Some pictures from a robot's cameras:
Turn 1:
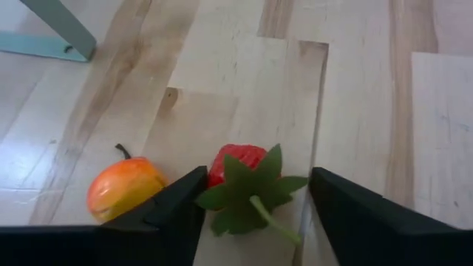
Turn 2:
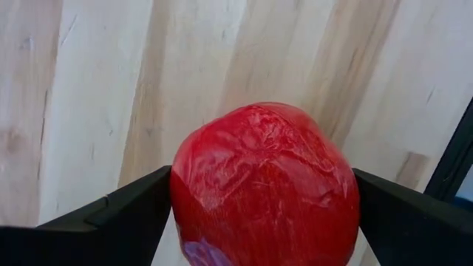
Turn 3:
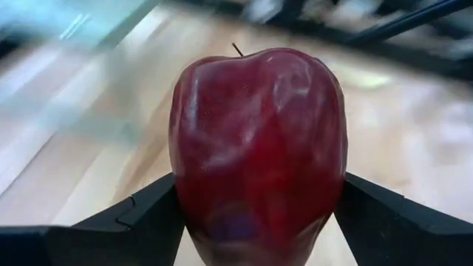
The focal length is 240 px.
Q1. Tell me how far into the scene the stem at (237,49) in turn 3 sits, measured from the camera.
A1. About 39.3 cm.

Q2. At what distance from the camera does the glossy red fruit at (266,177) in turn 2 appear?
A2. The camera is 7.5 cm from the glossy red fruit at (266,177) in turn 2.

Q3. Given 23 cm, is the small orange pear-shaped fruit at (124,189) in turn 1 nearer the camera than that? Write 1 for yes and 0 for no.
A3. 1

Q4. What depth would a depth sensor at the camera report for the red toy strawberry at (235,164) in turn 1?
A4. Roughly 8.7 cm.

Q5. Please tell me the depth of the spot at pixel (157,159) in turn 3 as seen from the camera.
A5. The camera is 25.9 cm from the spot at pixel (157,159) in turn 3.

